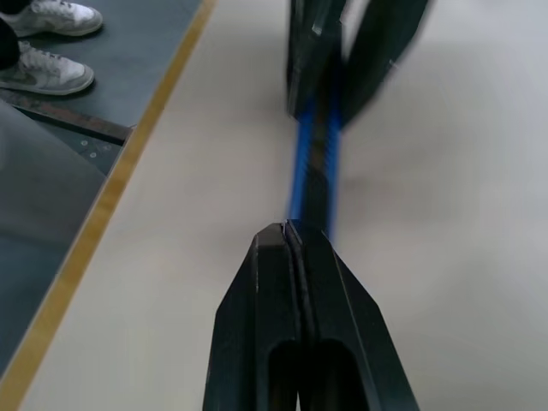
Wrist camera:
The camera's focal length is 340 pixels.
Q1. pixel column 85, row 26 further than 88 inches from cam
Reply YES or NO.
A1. NO

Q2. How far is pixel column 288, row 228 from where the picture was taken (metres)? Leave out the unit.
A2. 0.085

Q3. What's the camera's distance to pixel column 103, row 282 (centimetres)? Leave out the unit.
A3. 10.8

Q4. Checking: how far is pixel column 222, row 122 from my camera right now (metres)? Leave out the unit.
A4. 0.137

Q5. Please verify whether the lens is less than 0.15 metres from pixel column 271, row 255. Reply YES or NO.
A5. YES

